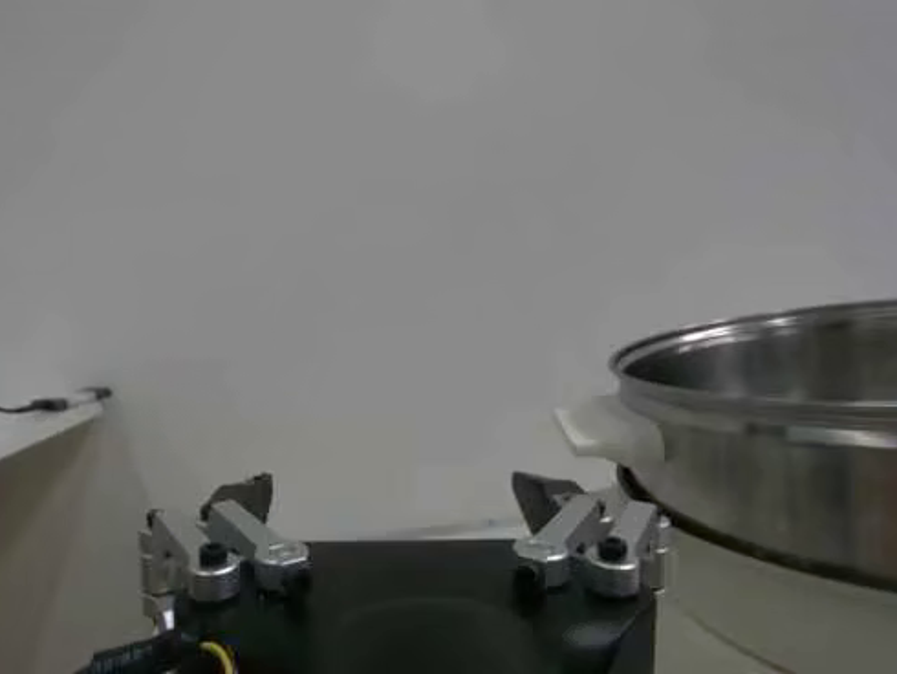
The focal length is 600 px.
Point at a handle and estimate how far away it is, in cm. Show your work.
Pixel: (606, 431)
Edges: (561, 430), (658, 430)
Size in pixels = 658 - 561 = 97 px
Actual size ~ 5.1 cm
Depth = focal length * actual size / size in pixels = 600 * 5.1 / 97 = 31.5 cm
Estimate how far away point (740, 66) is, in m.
0.603
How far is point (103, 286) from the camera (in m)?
0.691
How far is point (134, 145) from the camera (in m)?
0.669
